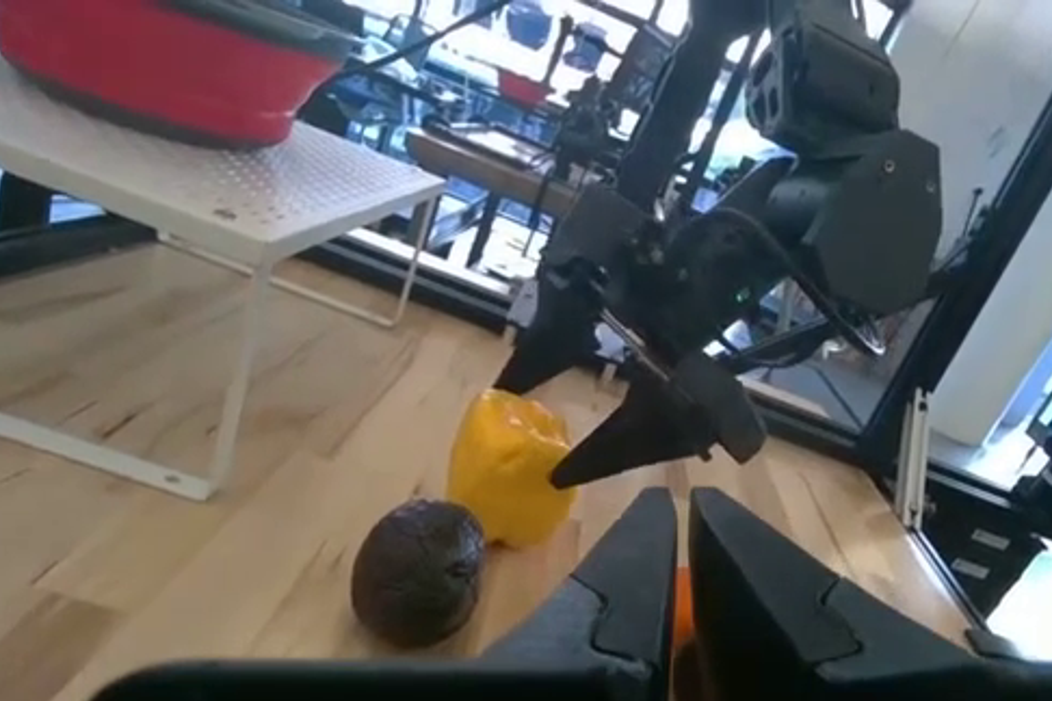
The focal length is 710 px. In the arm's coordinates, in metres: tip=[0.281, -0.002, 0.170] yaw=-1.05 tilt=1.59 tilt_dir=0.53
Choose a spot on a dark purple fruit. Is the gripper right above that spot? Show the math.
Dark purple fruit: at (416, 570)
Spot straight below the gripper: below the image
Offset right in the image ≈ -0.051 m
Offset up in the image ≈ 0.150 m
Image right, in the arm's axes = (cos(yaw), sin(yaw)) = (cos(-1.05), sin(-1.05)) = (0.498, -0.867)
Image up, in the arm's axes = (-sin(yaw), cos(yaw)) = (0.867, 0.498)
Move = offset right × image right + offset up × image up = -0.051 × (0.498, -0.867) + 0.150 × (0.867, 0.498) = (0.105, 0.119) m
New position = tip + move = (0.281, -0.002) + (0.105, 0.119) = (0.386, 0.117) m
Length of the move = √(0.105² + 0.119²) = 0.159 m
Lined up (within 0.02 m)? 0.159 ≥ 0.02, so no
